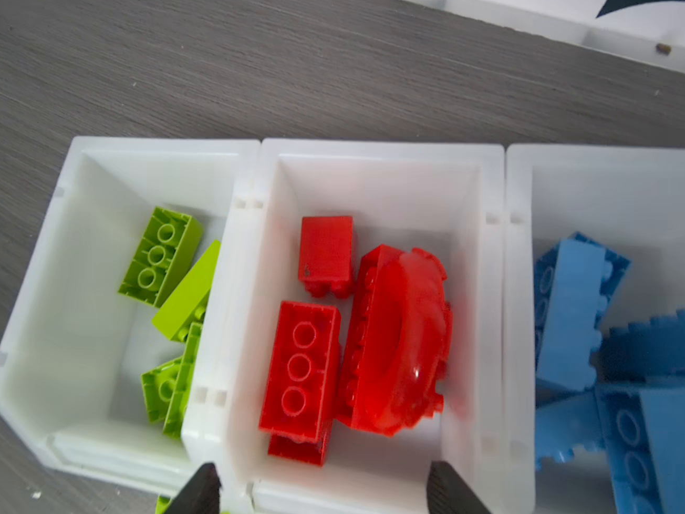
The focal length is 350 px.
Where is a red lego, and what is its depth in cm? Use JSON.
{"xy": [325, 243], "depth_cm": 20.8}
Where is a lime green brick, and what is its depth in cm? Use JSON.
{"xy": [161, 263], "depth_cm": 24.1}
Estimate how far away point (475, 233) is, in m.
0.159
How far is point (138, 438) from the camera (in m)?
0.212
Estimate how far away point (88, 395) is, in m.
0.225
